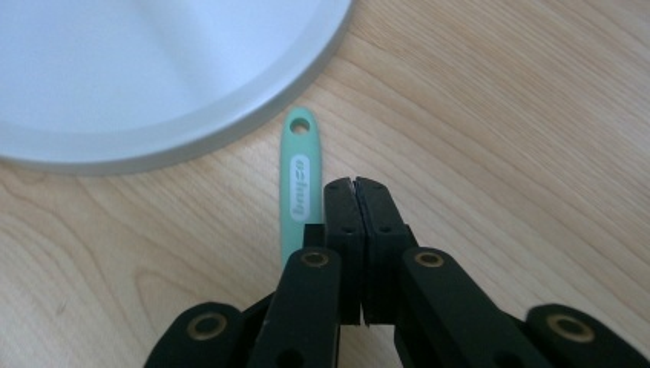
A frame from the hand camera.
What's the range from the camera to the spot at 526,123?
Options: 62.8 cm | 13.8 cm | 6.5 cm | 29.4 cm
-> 13.8 cm
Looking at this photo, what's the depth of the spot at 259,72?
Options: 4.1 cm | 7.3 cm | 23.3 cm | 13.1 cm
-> 13.1 cm
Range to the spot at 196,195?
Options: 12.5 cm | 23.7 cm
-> 12.5 cm
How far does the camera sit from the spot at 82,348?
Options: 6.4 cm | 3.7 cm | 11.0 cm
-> 11.0 cm
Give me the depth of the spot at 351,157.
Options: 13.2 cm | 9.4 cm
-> 13.2 cm
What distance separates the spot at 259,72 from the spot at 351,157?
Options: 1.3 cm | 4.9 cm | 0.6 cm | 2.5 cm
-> 4.9 cm
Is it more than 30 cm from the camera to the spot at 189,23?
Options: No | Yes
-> No
